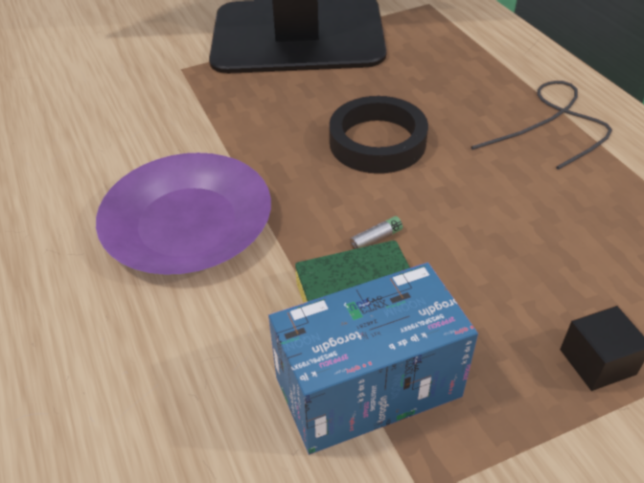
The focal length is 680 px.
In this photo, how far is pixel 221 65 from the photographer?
2.682 feet

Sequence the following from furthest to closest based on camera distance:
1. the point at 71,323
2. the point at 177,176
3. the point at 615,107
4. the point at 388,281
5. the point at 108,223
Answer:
the point at 615,107 > the point at 177,176 > the point at 108,223 > the point at 71,323 > the point at 388,281

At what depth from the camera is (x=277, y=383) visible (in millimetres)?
521

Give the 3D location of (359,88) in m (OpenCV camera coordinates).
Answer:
(0.044, -0.179, 0.793)

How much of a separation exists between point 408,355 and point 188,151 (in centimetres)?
38.4

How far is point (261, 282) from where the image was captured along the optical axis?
592 mm

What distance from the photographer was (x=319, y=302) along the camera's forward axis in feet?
1.546

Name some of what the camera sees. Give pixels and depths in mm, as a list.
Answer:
- monitor (296, 35): 847 mm
- box (371, 356): 440 mm
- battery (377, 233): 612 mm

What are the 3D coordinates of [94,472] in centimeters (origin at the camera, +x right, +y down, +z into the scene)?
(-16.2, 16.4, 47.3)

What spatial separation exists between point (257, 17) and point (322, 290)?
1.616 feet

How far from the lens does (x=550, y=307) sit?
0.567m

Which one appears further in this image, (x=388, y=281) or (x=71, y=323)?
(x=71, y=323)

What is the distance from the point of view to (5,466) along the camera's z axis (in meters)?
0.477

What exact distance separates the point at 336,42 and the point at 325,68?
0.161 feet

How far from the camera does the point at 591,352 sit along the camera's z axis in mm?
496

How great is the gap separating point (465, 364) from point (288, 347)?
0.413 ft

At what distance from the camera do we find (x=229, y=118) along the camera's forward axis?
2.492 ft

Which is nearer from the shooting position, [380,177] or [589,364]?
[589,364]
